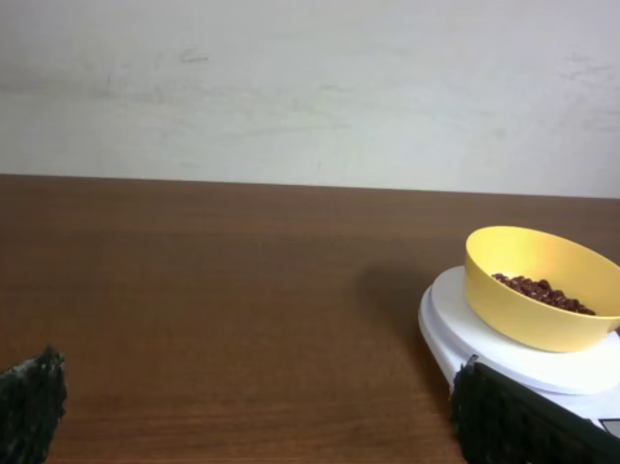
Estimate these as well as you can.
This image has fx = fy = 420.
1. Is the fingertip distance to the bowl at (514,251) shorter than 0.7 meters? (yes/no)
yes
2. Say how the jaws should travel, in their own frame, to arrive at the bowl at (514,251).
0.220 meters to the right, 0.105 meters down, 0.255 meters forward
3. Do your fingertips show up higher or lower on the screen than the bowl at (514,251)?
lower
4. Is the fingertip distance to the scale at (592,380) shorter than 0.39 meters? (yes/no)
yes
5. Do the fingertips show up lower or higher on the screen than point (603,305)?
lower
